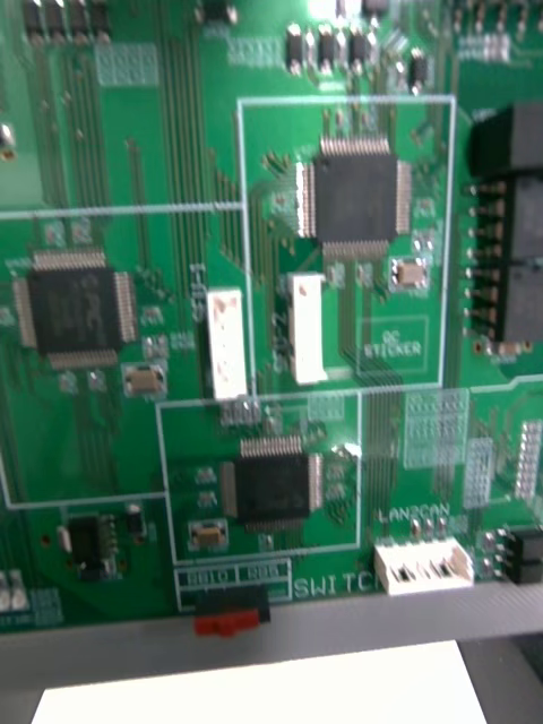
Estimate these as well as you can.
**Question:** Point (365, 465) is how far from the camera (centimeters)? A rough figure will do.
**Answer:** 6 centimeters.

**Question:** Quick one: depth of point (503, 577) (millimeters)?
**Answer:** 68 millimeters.

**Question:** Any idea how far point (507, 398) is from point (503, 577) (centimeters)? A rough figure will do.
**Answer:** 3 centimeters.

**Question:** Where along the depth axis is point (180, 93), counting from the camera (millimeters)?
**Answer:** 48 millimeters.

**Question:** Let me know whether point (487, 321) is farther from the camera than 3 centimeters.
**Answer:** Yes.

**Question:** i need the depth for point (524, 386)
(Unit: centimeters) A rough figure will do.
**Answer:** 6 centimeters.

